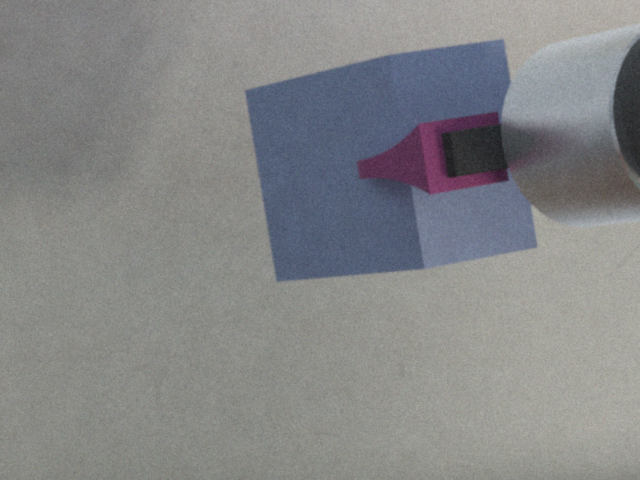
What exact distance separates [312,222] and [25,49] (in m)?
0.194

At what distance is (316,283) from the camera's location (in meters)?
1.145

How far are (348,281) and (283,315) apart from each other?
3.7cm

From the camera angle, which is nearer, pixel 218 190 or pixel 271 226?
pixel 271 226

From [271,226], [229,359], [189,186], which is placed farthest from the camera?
[229,359]

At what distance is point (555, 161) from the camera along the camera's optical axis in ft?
2.498

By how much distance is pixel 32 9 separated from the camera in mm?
1024

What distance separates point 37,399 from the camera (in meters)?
1.170

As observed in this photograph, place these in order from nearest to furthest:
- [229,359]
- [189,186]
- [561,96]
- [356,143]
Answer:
[561,96], [356,143], [189,186], [229,359]

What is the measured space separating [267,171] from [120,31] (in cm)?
13.7

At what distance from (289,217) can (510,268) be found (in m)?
0.252

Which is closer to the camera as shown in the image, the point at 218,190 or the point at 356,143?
the point at 356,143

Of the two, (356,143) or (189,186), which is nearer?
(356,143)

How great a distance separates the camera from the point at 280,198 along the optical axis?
0.930 m

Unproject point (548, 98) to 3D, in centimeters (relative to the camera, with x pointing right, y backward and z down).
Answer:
(7.3, -76.2, -4.5)

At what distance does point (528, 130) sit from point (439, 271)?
38.4 centimetres

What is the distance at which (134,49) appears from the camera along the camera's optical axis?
1.044m

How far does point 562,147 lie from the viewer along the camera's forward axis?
756mm

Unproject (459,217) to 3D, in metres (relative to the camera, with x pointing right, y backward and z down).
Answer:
(0.050, -0.853, -0.008)

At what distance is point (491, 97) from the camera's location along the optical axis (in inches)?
33.93

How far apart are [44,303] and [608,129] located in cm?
45.9

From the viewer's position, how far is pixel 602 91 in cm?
73.7

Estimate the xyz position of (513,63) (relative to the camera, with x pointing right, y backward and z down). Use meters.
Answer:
(0.088, -1.076, -0.080)
